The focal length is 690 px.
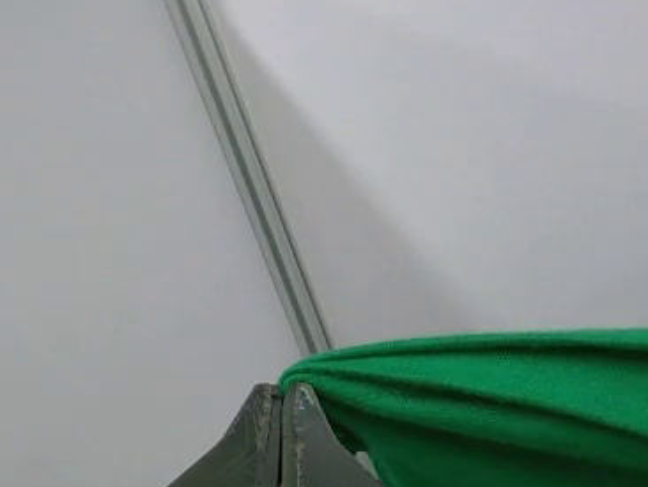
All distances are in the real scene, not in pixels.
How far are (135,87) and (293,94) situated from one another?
0.552 ft

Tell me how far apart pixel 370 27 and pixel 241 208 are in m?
0.23

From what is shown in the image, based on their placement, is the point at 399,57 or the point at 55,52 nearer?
the point at 55,52

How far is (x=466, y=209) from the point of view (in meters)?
0.73

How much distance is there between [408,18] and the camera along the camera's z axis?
0.70 m

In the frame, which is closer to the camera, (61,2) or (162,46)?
(61,2)

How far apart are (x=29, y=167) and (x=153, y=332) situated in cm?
16.9

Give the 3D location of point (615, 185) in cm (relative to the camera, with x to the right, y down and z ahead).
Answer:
(27.8, -5.4, 68.8)

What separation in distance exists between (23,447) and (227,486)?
0.42 metres

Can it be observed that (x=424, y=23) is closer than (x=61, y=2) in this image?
No

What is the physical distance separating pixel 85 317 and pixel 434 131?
39.3cm

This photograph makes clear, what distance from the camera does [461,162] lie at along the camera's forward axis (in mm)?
723

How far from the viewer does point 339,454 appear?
0.332 feet

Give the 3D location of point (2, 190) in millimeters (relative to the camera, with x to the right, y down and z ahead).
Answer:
(-237, -39, 499)

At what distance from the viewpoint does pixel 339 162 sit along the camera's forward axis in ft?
2.48

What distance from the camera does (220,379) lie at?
2.125 ft

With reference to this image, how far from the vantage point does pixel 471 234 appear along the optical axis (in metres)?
0.74

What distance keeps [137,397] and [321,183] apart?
0.33 meters

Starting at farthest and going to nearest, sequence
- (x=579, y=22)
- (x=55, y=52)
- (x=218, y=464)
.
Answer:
1. (x=579, y=22)
2. (x=55, y=52)
3. (x=218, y=464)

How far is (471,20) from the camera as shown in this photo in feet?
2.24

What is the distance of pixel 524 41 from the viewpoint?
0.68 metres

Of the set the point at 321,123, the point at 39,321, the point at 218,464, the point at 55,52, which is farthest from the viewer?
the point at 321,123

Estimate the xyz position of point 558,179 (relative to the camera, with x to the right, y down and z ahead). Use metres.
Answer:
(0.229, -0.061, 0.701)
